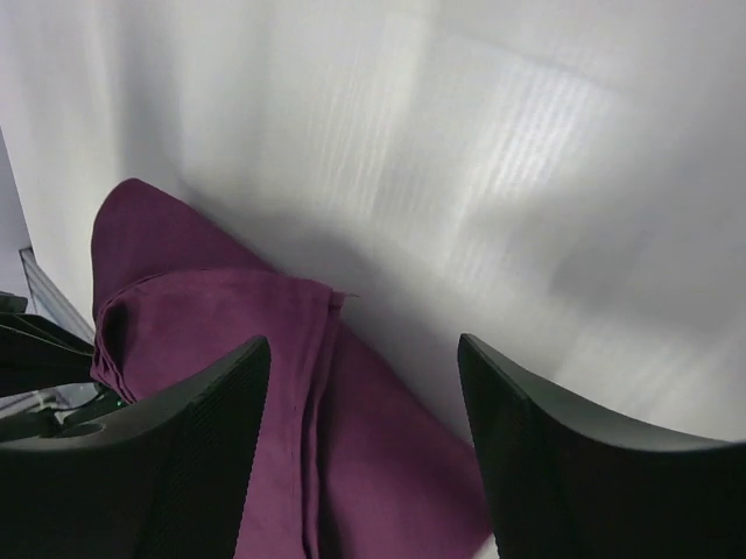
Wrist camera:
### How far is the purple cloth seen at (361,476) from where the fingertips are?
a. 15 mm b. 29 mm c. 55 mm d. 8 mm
c

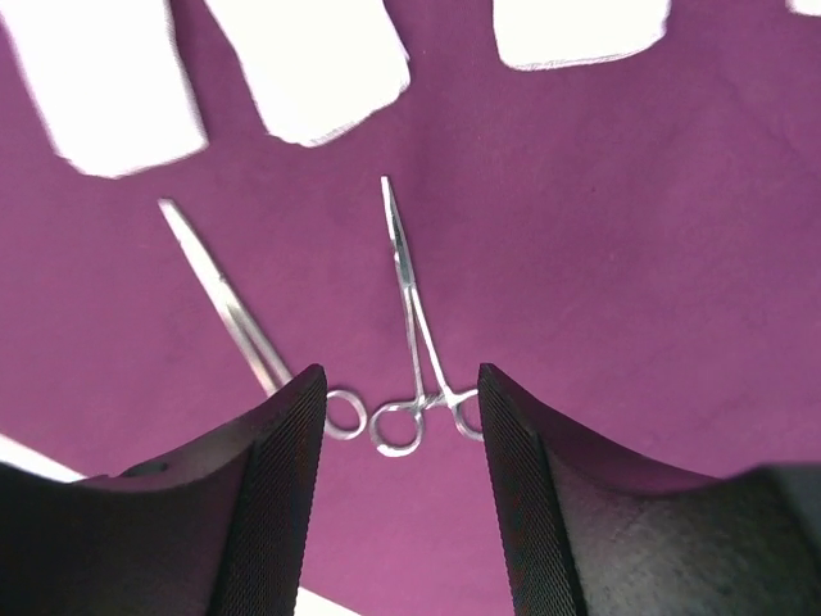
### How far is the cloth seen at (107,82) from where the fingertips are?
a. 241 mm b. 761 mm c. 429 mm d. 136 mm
d

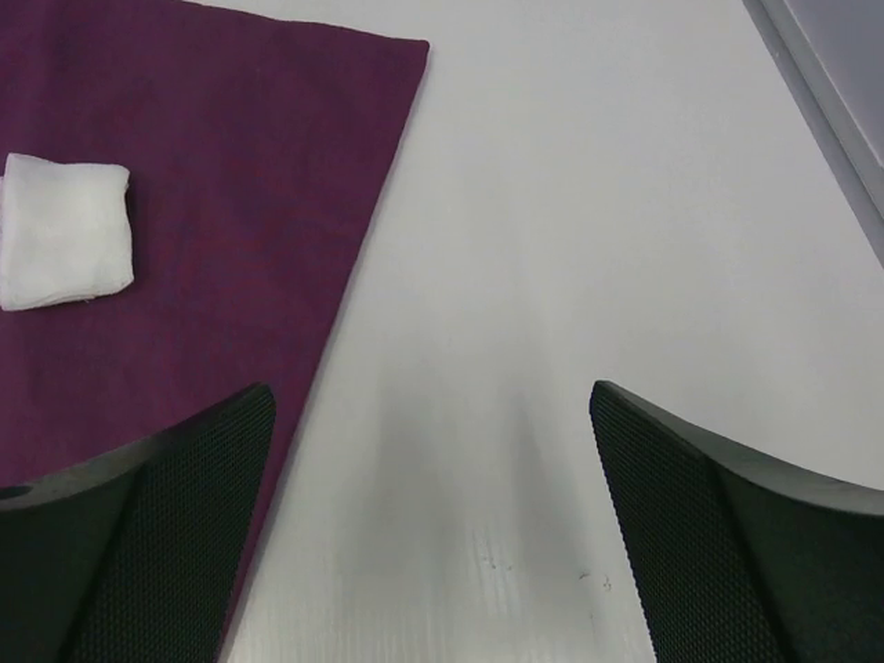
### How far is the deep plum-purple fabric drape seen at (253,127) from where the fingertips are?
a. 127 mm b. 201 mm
b

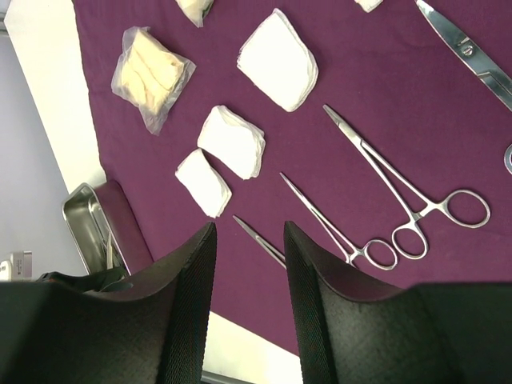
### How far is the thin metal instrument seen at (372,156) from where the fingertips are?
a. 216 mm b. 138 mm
b

